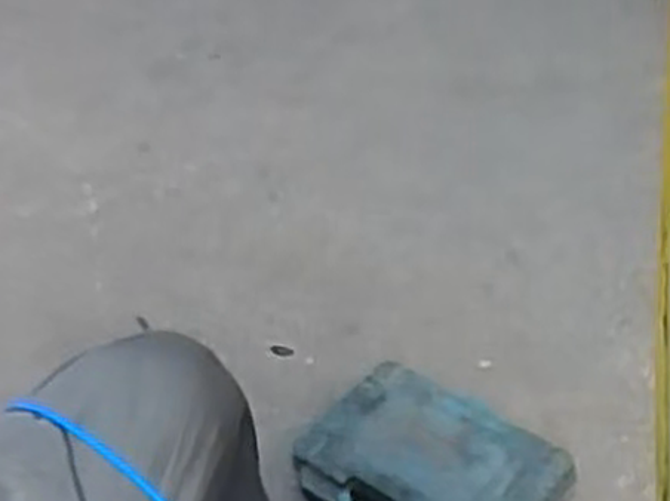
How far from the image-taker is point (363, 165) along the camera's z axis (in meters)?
1.497

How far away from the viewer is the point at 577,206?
142.7cm

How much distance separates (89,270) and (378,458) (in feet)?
1.739

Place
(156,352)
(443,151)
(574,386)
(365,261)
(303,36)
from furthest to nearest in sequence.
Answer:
1. (303,36)
2. (443,151)
3. (365,261)
4. (574,386)
5. (156,352)

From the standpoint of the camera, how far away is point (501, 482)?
3.479 ft

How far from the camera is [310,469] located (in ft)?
3.586

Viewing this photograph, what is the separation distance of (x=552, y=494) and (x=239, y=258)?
1.702 ft

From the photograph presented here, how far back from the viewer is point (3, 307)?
1.386 metres

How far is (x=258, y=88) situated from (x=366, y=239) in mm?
350

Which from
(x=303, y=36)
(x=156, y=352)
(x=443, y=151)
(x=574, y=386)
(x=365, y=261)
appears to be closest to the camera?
(x=156, y=352)

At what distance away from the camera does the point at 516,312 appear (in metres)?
1.261

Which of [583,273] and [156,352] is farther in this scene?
[583,273]

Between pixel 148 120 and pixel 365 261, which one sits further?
pixel 148 120

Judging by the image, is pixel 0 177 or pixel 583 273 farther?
pixel 0 177

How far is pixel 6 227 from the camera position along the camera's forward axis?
1477 millimetres

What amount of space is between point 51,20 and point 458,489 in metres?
1.165

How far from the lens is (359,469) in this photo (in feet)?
3.519

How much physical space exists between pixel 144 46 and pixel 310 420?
853 millimetres

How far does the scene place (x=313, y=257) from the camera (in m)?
1.356

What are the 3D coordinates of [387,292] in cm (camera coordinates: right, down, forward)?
(6.2, 5.0, 128.9)

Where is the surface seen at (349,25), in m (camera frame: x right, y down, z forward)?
(0.021, -0.339, 1.678)

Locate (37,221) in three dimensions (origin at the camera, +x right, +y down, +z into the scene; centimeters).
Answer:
(-40.0, -3.9, 147.9)

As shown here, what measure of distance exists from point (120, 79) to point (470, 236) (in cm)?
63.9
